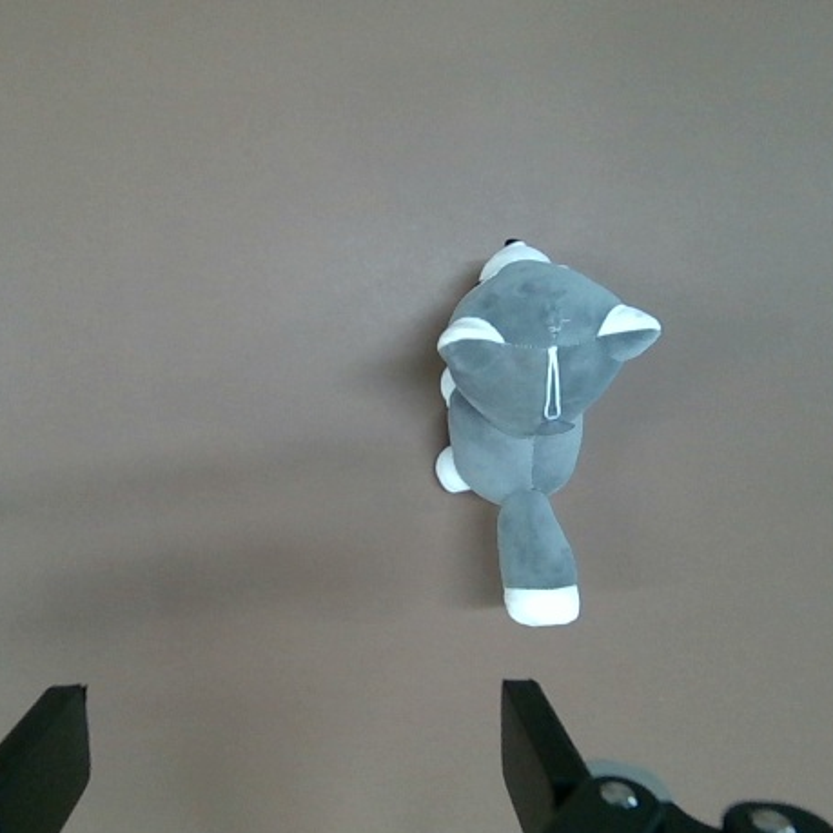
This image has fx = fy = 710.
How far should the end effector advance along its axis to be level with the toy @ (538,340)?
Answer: 0.281 meters.
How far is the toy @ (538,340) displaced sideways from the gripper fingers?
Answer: 0.135 meters to the right.
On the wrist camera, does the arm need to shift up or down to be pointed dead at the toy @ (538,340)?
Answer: Up.
